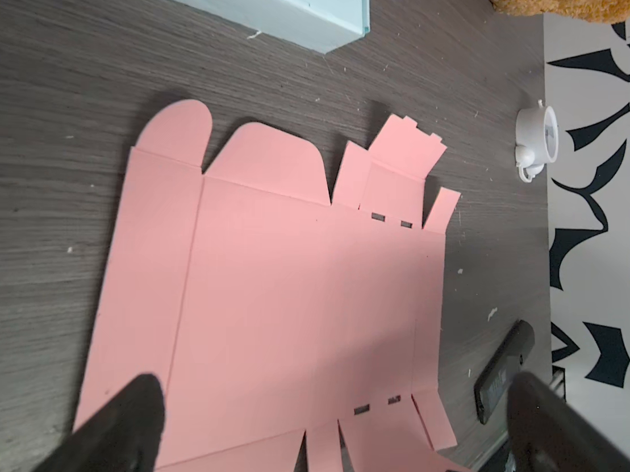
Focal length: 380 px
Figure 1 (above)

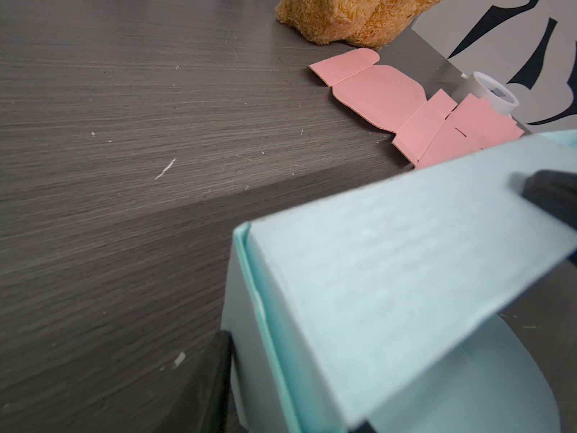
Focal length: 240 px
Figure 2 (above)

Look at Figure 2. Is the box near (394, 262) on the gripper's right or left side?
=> right
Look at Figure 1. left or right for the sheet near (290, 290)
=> left
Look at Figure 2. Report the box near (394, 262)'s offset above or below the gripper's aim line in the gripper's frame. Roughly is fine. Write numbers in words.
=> up forty-six millimetres
